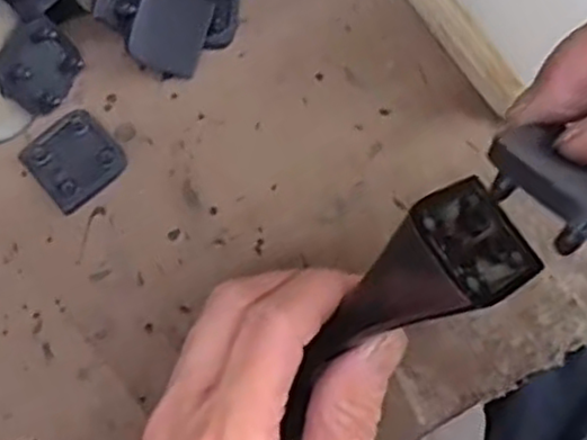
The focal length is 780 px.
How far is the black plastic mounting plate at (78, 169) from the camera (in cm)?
30.6
